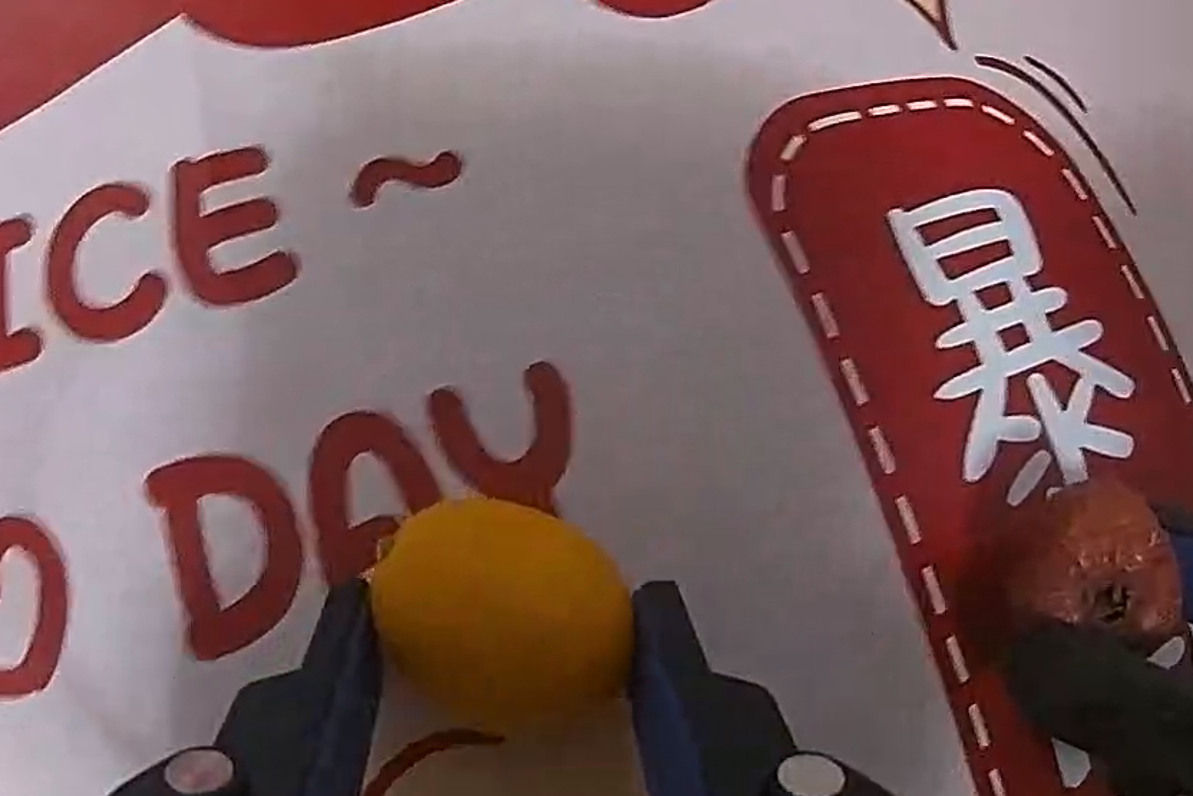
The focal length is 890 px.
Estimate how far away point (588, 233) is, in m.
0.155
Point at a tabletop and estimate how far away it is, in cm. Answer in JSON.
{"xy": [352, 103], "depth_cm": 16.1}
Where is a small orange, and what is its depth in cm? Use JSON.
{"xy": [504, 611], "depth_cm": 10.6}
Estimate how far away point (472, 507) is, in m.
0.113
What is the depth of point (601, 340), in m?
0.148
